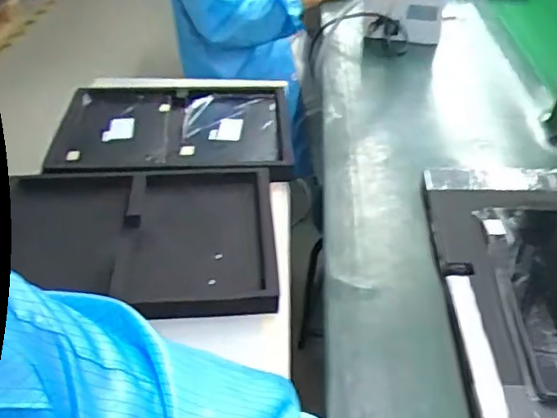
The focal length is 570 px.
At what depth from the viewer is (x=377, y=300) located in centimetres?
61.2

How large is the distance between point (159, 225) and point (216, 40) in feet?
2.130

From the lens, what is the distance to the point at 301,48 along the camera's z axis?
4.517ft

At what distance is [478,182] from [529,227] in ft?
0.337

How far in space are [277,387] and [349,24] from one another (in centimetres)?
91.7

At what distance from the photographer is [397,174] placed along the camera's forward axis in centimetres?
79.3

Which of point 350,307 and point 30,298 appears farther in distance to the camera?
point 350,307

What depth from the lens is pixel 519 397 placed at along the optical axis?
1.641 feet

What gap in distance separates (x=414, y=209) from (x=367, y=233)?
0.077 metres

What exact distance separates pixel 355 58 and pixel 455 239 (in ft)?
1.697

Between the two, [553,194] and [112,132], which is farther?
[112,132]

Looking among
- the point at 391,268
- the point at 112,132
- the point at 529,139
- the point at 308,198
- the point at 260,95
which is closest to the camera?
the point at 391,268

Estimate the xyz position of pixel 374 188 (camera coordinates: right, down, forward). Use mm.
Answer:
(129, -28, 766)

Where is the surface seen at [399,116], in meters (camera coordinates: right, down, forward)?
(0.195, -0.149, 0.919)

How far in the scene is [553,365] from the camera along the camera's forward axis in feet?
1.675

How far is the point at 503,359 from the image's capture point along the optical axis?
1.749ft

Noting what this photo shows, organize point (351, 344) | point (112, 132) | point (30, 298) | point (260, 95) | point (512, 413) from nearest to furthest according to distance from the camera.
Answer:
point (30, 298) < point (512, 413) < point (351, 344) < point (112, 132) < point (260, 95)

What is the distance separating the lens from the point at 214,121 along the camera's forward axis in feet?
3.514

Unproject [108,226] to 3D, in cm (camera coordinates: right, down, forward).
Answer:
(-25.5, 2.6, 85.7)

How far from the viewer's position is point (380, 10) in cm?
105.4

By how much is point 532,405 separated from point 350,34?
2.714 feet

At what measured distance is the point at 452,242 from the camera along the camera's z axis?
64.8 centimetres

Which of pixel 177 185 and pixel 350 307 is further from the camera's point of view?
pixel 177 185
